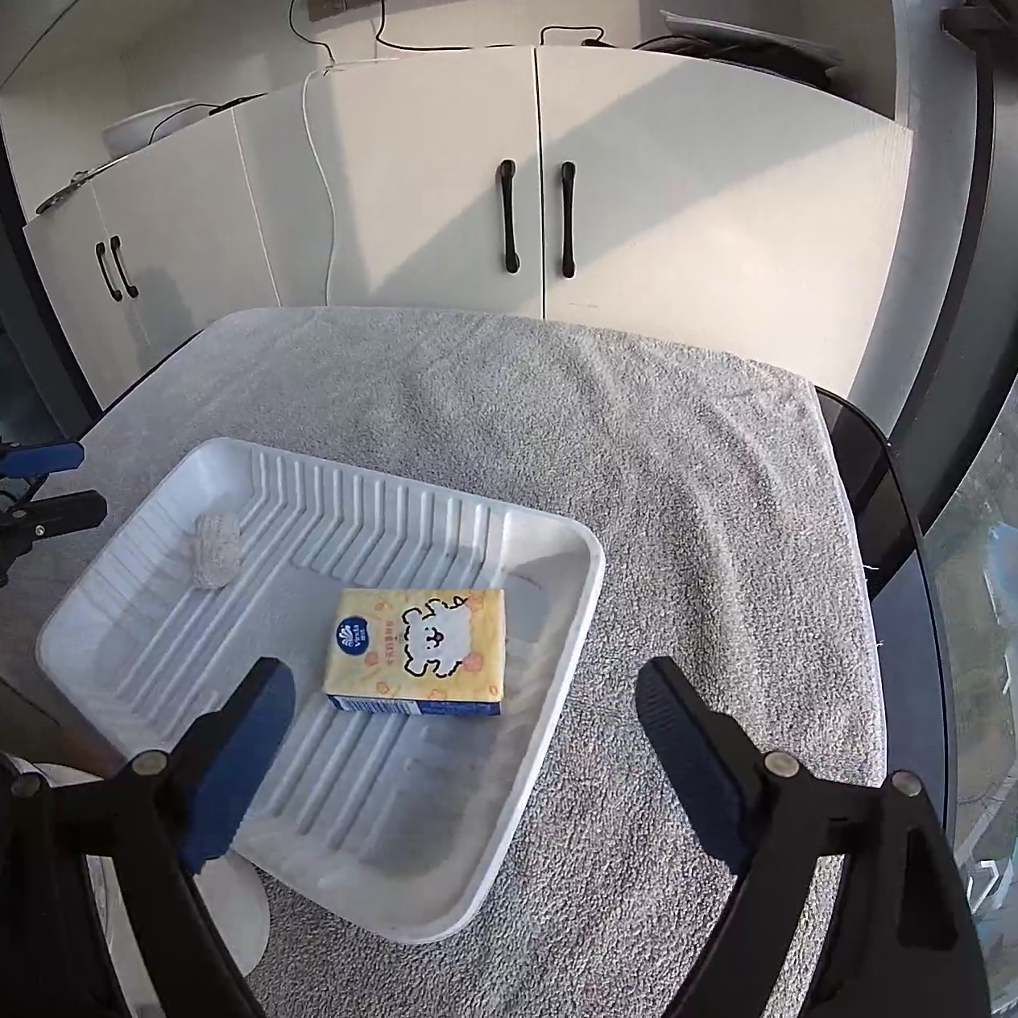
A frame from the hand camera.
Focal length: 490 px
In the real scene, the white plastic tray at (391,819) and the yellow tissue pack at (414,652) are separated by 0.071m, point to point.
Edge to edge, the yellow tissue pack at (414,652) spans 0.073m.
